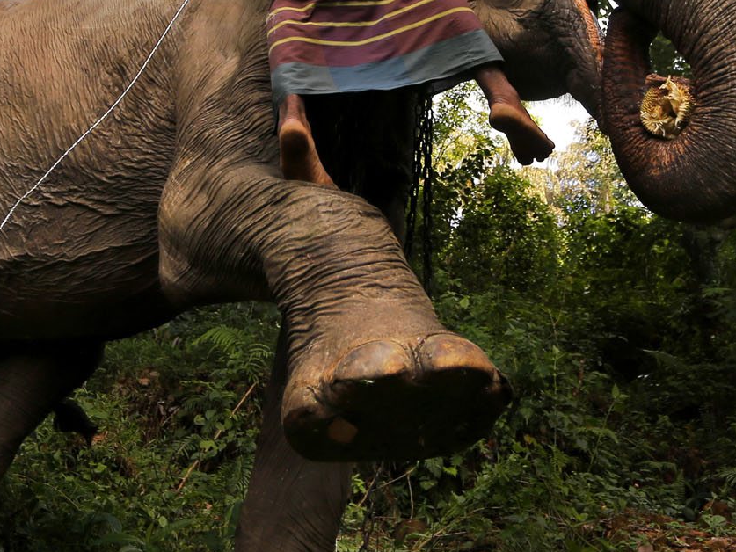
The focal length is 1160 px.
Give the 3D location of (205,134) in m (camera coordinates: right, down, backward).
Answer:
(-0.43, -0.38, -3.13)

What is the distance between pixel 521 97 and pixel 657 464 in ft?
10.5

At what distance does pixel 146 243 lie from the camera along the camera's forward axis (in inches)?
143

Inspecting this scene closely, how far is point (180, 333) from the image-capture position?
8312 millimetres

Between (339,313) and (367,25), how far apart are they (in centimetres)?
78

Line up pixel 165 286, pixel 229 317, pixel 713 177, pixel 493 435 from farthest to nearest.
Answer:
pixel 229 317, pixel 493 435, pixel 165 286, pixel 713 177

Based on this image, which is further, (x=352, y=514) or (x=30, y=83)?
(x=352, y=514)

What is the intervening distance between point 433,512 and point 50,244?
248cm

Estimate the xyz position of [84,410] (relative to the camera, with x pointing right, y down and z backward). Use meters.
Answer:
(-1.39, 0.65, -5.95)

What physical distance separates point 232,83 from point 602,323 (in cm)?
554

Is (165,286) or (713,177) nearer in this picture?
(713,177)

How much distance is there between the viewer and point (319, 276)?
2.68 metres

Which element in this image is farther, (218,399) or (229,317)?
(229,317)

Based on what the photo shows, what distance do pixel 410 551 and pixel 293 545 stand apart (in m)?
1.00

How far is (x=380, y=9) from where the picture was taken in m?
2.90

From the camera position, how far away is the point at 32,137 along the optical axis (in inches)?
153

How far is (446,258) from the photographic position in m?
10.5

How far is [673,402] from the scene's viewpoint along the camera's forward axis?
714 centimetres

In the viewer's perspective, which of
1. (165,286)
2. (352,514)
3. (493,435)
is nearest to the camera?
(165,286)

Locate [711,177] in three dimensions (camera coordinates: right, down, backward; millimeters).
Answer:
(800, -229, -2652)

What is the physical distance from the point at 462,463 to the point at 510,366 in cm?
69

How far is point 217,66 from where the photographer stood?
10.7 ft

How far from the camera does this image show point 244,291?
3.00m
